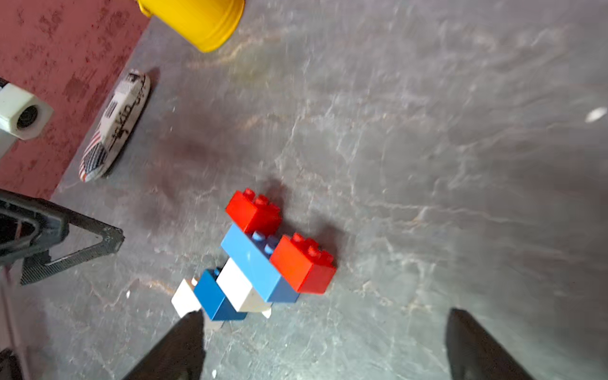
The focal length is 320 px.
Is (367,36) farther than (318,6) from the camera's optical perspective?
No

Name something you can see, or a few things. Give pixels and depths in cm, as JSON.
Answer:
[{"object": "labelled tube", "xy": [118, 133], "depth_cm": 45.7}, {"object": "yellow pencil cup", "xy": [186, 0], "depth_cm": 35.4}]

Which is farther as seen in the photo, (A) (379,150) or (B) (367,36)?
(B) (367,36)

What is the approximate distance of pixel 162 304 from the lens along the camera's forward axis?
0.329 metres

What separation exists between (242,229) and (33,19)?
0.544 metres

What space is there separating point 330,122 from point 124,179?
1.053ft

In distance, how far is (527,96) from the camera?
7.31 inches

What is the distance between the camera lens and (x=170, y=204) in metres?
0.369

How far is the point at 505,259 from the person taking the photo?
175mm

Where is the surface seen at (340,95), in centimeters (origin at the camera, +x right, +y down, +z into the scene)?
(3.2, -7.8, 27.1)

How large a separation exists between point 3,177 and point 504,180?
71.9 centimetres

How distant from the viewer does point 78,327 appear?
40.1 centimetres

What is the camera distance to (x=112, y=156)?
0.463m

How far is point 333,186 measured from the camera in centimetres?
25.2

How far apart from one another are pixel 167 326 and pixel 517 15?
369 mm

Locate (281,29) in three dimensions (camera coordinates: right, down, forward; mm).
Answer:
(-25, -168, 345)

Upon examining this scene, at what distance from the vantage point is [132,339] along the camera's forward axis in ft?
1.113

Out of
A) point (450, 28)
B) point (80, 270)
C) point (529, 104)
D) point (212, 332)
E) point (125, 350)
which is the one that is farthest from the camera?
point (80, 270)
